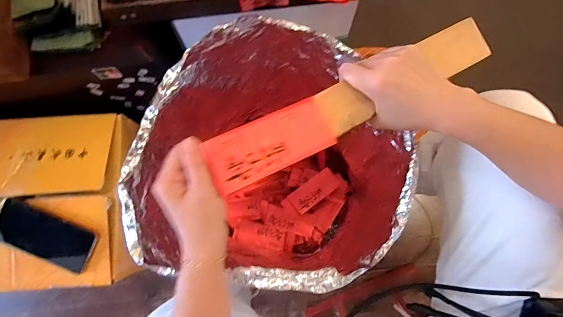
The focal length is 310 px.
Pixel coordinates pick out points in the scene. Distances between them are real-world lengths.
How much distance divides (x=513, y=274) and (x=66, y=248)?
659 millimetres

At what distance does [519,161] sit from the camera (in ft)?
1.102

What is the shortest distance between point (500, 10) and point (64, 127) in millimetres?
1476

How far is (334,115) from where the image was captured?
1.023 feet

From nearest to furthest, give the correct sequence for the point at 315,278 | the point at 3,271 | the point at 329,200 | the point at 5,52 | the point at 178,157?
the point at 178,157 < the point at 315,278 < the point at 5,52 < the point at 3,271 < the point at 329,200

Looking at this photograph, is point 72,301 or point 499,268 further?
point 72,301

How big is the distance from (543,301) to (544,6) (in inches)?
45.10

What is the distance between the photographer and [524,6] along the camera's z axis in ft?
3.628

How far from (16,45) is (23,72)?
1.52 inches

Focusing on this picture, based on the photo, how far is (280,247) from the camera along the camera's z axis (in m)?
0.739

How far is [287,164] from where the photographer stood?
30.1 centimetres

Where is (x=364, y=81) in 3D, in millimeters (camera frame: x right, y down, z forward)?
(84, -77, 306)

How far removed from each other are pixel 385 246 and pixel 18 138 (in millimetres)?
653

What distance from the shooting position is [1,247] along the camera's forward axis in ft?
1.724

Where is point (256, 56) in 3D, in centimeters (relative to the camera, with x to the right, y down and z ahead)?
(-4.0, -16.5, 49.4)

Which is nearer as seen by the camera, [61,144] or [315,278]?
[315,278]

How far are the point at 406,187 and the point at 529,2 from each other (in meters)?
1.180

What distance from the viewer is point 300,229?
0.734 m

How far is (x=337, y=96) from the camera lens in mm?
315

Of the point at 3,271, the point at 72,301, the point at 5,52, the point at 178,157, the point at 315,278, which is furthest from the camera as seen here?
the point at 72,301

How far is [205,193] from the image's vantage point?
0.962ft

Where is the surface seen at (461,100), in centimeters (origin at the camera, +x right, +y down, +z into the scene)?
(18.1, -5.9, 30.7)

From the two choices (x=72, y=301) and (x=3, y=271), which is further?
(x=72, y=301)
